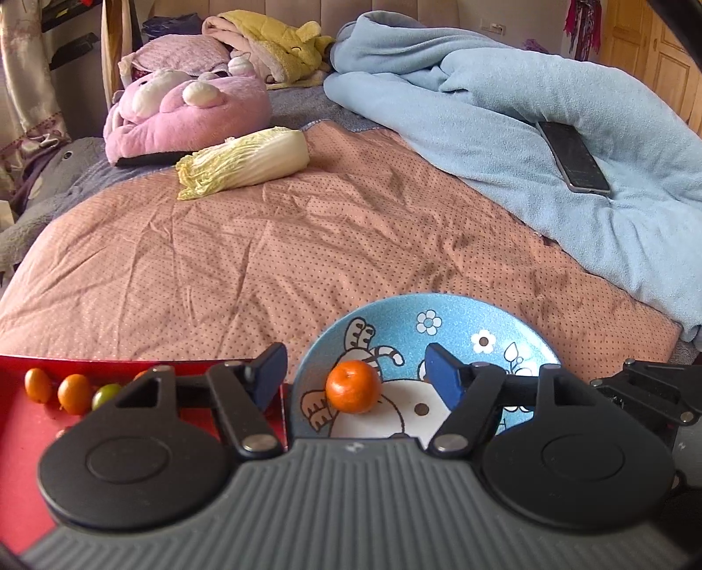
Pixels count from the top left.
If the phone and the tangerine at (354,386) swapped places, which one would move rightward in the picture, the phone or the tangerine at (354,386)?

the tangerine

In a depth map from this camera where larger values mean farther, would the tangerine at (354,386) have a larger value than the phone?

no

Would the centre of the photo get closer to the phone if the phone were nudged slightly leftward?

yes

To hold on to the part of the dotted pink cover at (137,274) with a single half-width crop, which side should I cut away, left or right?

right

